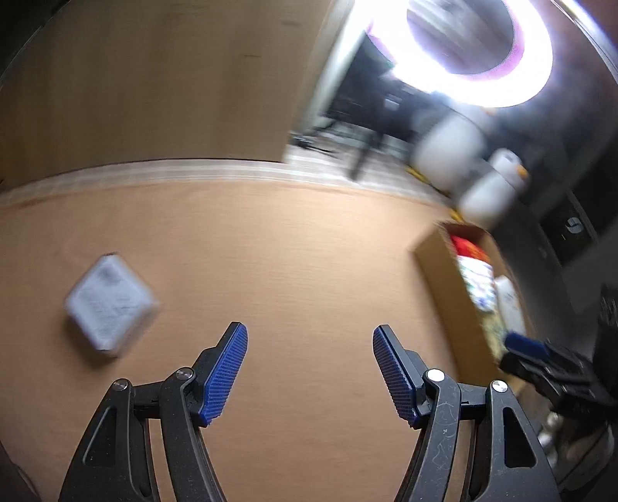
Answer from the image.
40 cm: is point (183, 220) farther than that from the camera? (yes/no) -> No
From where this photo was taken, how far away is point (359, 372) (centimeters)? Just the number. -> 22
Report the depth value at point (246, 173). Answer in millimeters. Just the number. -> 314
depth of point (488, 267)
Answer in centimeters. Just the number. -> 28
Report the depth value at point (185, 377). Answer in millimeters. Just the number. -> 68
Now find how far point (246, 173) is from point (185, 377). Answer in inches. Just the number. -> 12
